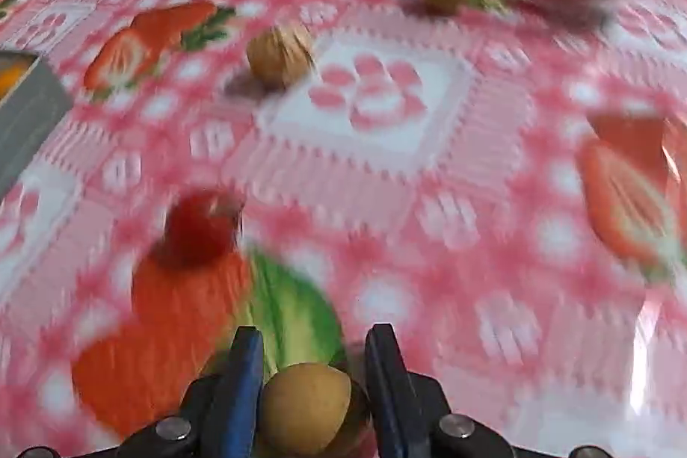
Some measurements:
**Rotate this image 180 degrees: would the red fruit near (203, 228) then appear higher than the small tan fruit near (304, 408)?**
no

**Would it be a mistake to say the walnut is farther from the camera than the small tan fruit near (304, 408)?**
no

